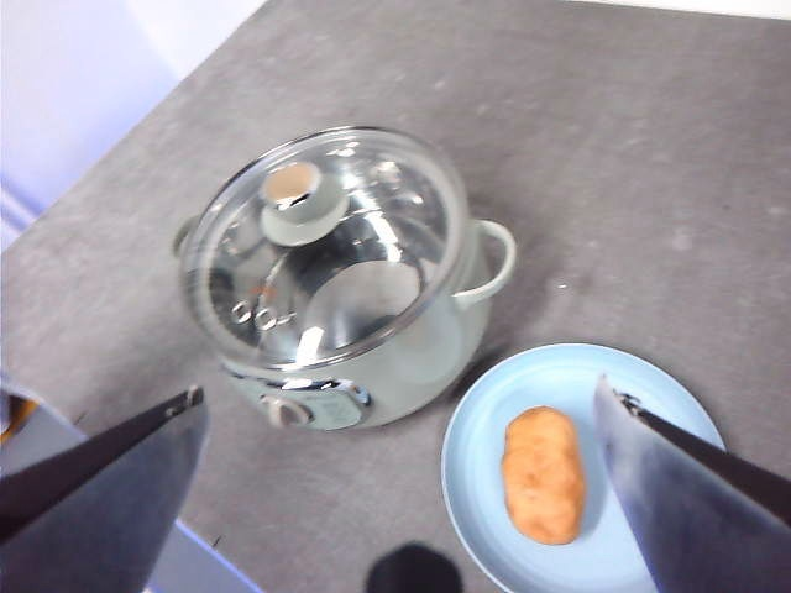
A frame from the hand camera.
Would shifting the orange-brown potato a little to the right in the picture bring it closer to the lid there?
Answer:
no
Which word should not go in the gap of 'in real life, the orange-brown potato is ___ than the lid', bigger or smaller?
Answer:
bigger
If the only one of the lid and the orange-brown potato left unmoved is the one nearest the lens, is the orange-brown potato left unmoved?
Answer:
yes
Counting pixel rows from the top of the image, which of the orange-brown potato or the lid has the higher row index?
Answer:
the orange-brown potato
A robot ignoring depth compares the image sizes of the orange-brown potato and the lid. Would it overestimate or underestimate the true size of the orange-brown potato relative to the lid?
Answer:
overestimate
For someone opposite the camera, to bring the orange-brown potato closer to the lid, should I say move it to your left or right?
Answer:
right
